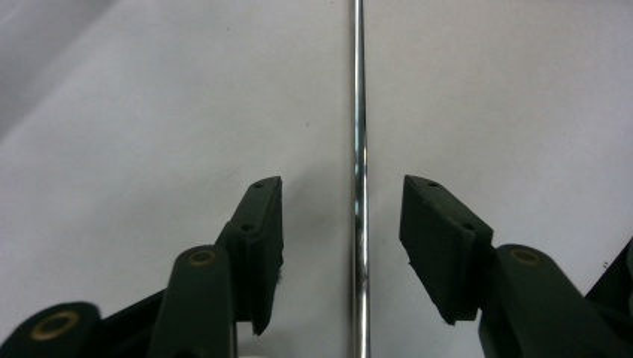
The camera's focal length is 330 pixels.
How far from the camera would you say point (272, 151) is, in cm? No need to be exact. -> The camera is separated from point (272, 151) by 13 cm.
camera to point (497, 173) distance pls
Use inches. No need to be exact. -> From the lens, point (497, 173) is about 6 in away.
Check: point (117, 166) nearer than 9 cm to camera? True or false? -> False.
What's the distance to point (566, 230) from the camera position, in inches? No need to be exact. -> In camera coordinates, point (566, 230) has a depth of 6 in.
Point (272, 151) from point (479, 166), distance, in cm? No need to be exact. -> A string stretched from point (272, 151) to point (479, 166) would measure 9 cm.
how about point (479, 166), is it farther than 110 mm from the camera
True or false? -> True.
